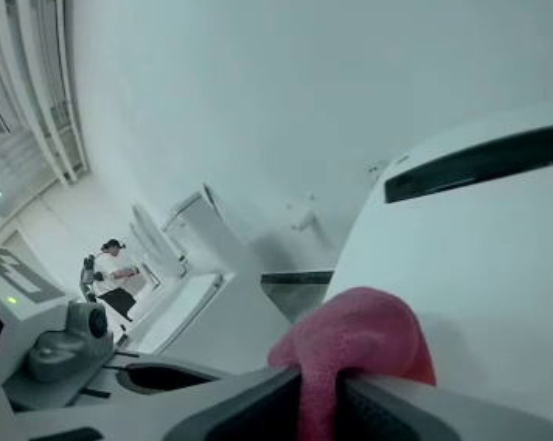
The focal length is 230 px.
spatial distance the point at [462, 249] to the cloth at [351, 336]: 15 cm
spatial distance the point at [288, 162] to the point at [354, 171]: 25 cm
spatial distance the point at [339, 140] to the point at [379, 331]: 64 cm
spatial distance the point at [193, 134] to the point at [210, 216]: 49 cm
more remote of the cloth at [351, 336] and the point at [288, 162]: The point at [288, 162]
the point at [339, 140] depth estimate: 66 cm
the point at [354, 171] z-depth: 68 cm
